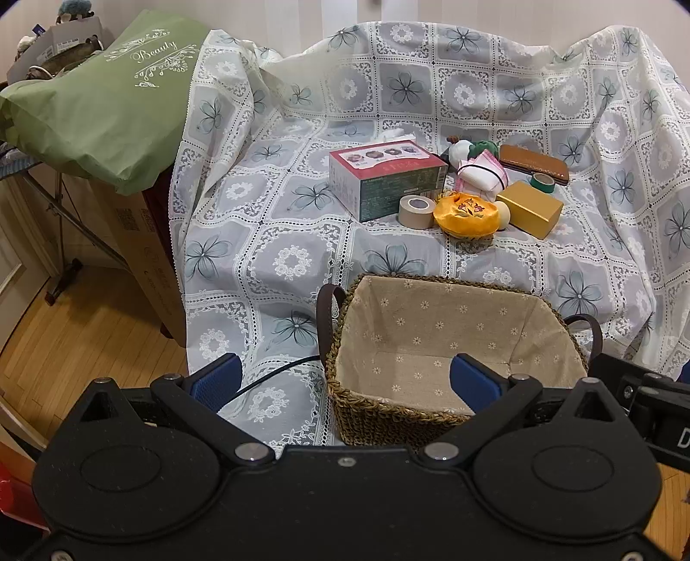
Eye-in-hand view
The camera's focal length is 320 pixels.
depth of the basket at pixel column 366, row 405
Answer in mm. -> 195
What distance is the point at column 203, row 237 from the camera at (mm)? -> 405
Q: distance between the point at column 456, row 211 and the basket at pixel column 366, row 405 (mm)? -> 238
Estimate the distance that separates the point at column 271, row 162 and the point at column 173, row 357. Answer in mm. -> 741
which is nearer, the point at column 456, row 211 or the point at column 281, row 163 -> point at column 456, row 211
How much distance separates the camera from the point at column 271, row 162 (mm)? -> 510
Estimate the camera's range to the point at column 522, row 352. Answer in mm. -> 334
